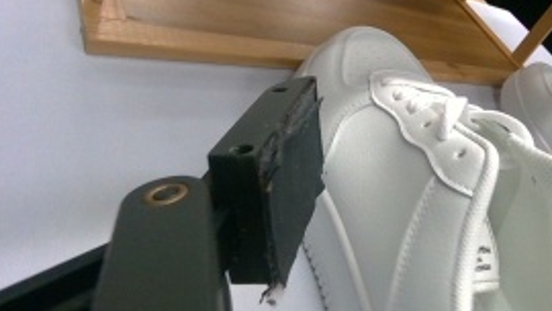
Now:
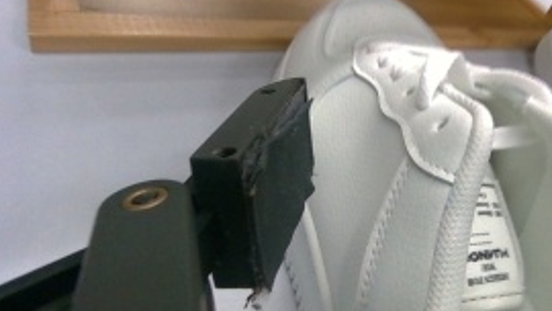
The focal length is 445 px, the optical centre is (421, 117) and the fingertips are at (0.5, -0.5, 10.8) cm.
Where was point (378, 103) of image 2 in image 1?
[399, 131]
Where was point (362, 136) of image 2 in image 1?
[387, 155]
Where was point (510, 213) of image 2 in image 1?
[489, 220]
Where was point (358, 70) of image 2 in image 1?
[377, 101]
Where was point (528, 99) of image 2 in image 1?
[511, 134]
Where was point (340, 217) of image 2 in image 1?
[370, 217]
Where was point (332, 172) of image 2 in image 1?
[360, 183]
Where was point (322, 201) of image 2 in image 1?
[351, 204]
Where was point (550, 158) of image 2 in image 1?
[525, 180]
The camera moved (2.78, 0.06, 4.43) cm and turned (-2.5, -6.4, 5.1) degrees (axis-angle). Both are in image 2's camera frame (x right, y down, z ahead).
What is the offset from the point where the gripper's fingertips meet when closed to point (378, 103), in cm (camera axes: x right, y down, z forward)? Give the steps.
Same point in image 1: (399, 131)
Lens distortion: small
Without the rotation = (399, 131) rotated by (2.5, 6.4, -5.1) degrees = (449, 111)
Parallax in x = 449 - 378 = 71 px
Pixels from centre = 449 - 421 = 28 px
Depth = (focal length * move right - pixels from centre * move ahead) / parallax = (445 * 2.78 - 28 * 4.43) / 71 = (1237.1 - 124.04) / 71 = 1113.06 / 71 = 15.7 cm
Right of the camera = (x - centre x) * depth / focal length = (378 - 421) * 15.7 / 445 = -1.5 cm
Down from the camera = (y - centre y) * depth / focal length = (103 - 117) * 15.7 / 445 = -0.5 cm
Offset = (right, down, depth) - fingertips = (-1.5, -0.5, 15.7) - (0.5, -0.5, 10.8) = (-2.0, 0.0, 4.9) cm
Would the fingertips close on that exact spot? no
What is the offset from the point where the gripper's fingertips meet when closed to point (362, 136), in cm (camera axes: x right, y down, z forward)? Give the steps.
Same point in image 1: (387, 155)
Lens distortion: small
Without the rotation = (387, 155) rotated by (2.5, 6.4, -5.1) degrees = (439, 136)
Parallax in x = 439 - 362 = 77 px
Pixels from centre = 439 - 421 = 18 px
Depth = (focal length * move right - pixels from centre * move ahead) / parallax = (445 * 2.78 - 18 * 4.43) / 77 = (1237.1 - 79.74) / 77 = 1157.36 / 77 = 15.0 cm
Right of the camera = (x - centre x) * depth / focal length = (362 - 421) * 15.0 / 445 = -2.0 cm
Down from the camera = (y - centre y) * depth / focal length = (136 - 117) * 15.0 / 445 = 0.6 cm
Offset = (right, down, depth) - fingertips = (-2.0, 0.6, 15.0) - (0.5, -0.5, 10.8) = (-2.5, 1.1, 4.2) cm
Would the fingertips close on that exact spot? no
